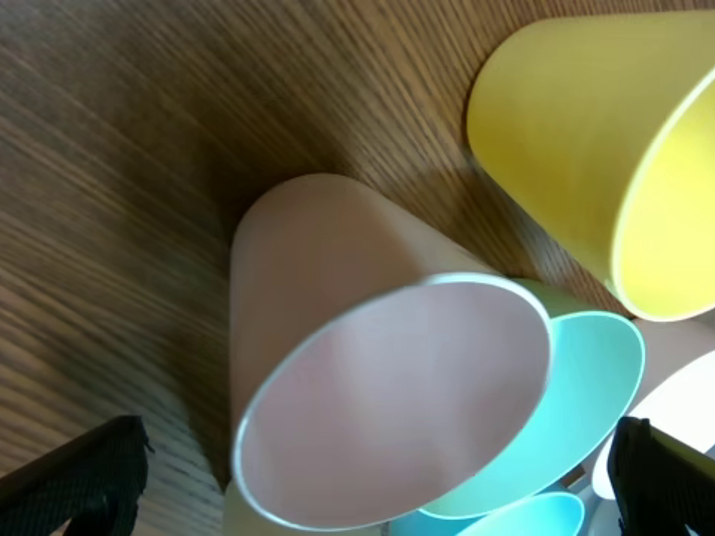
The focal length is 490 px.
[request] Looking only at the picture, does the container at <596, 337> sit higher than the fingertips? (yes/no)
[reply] Yes.
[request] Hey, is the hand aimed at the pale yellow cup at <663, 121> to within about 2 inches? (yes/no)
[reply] No.
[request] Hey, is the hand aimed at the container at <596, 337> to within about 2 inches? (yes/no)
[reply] No.
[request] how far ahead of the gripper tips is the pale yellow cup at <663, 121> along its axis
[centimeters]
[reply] 2.4
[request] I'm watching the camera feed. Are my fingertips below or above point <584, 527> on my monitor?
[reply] Above.
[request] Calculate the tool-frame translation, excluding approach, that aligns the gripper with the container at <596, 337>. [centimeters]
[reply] right 9.9 / down 5.2
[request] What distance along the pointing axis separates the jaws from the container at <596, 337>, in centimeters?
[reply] 11.4
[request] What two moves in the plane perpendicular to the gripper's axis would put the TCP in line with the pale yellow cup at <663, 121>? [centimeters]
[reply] right 5.5 / up 5.7
